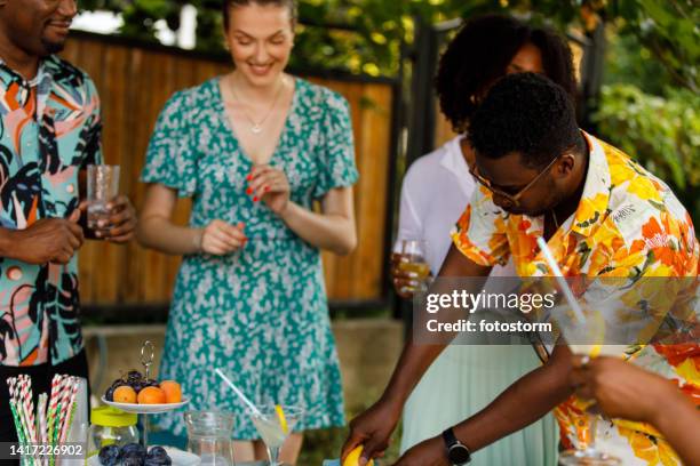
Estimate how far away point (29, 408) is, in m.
2.461
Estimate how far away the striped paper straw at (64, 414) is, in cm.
247.5
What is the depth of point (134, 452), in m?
2.484
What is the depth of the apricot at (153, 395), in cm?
257.0
